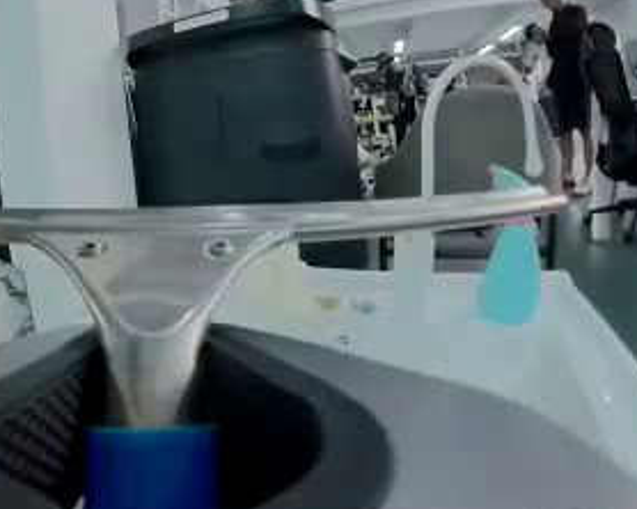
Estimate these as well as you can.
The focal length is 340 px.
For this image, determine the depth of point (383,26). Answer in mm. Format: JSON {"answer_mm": 5012}
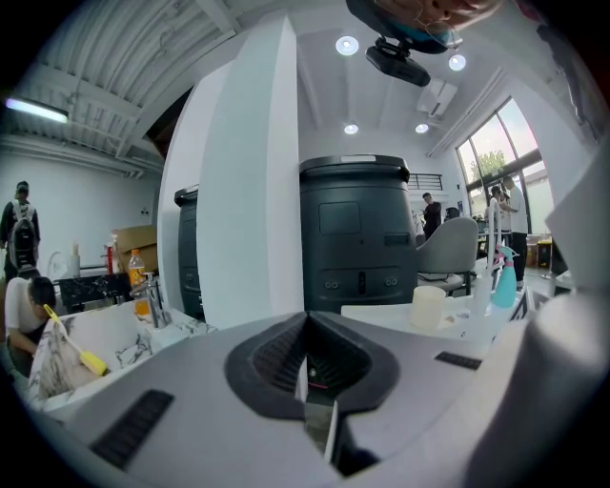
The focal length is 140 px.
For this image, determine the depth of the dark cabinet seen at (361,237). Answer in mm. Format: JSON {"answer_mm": 505}
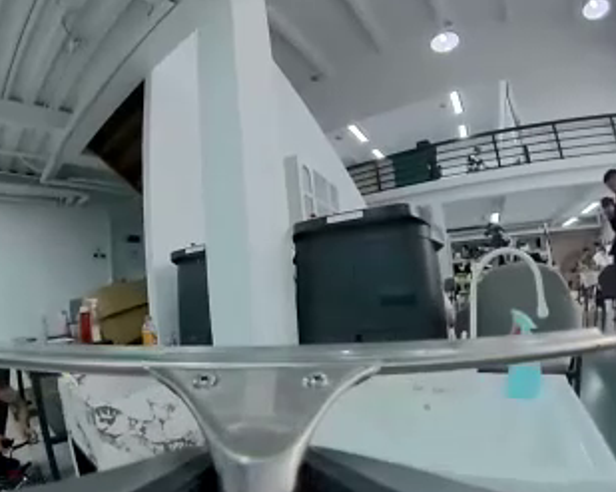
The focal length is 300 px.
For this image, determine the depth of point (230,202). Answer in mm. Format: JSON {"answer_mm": 966}
